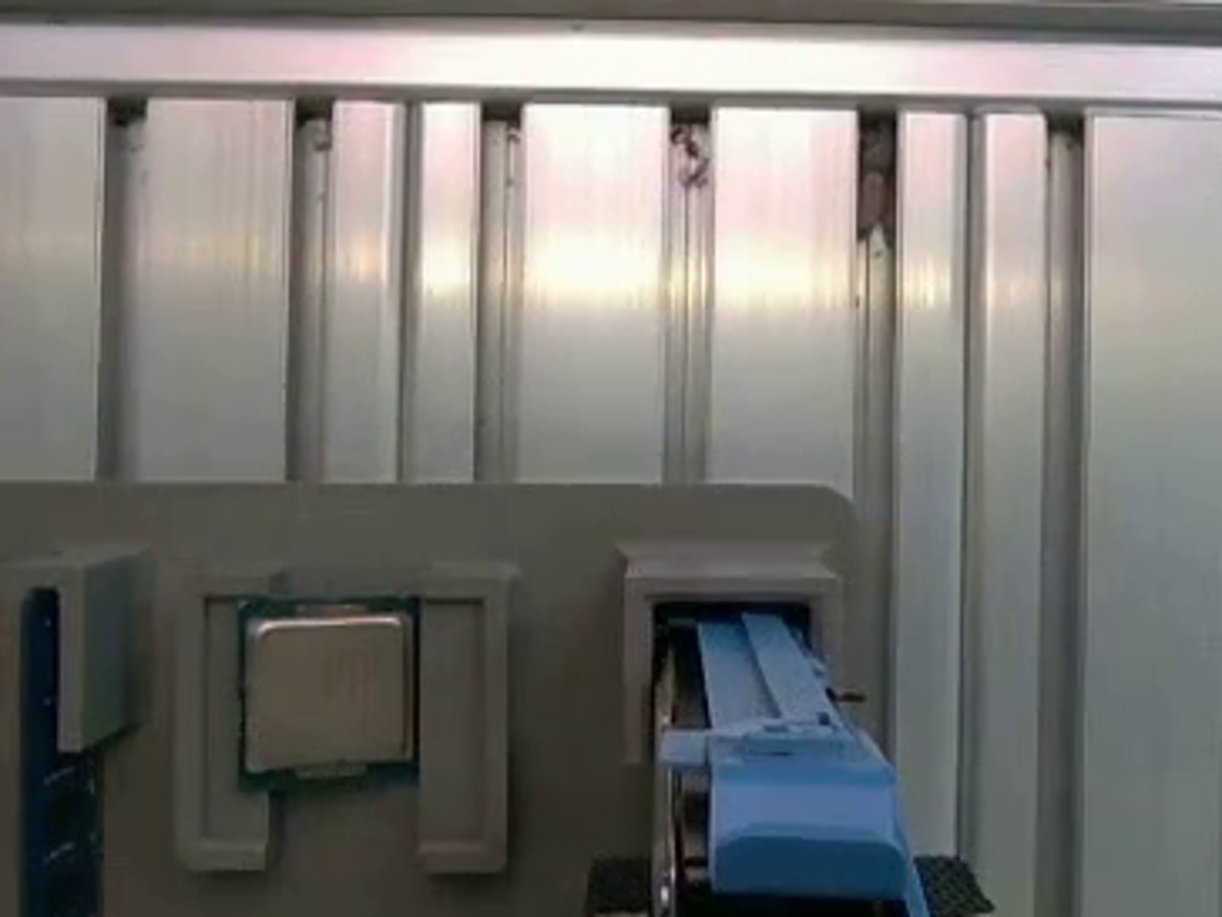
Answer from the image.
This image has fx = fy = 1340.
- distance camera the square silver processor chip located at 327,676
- Depth: 26.2 cm.
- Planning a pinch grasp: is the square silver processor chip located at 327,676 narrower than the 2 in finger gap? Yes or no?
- yes
